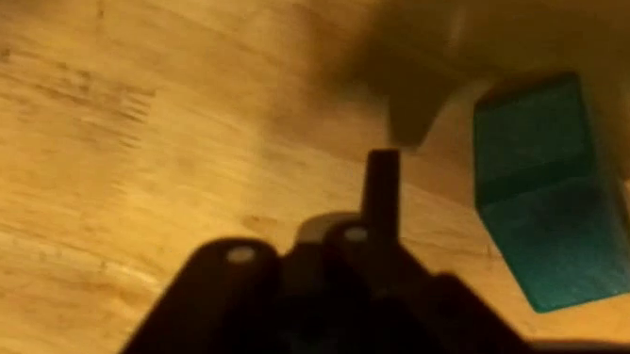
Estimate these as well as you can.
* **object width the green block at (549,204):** 26 millimetres.
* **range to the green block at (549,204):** 141 millimetres.
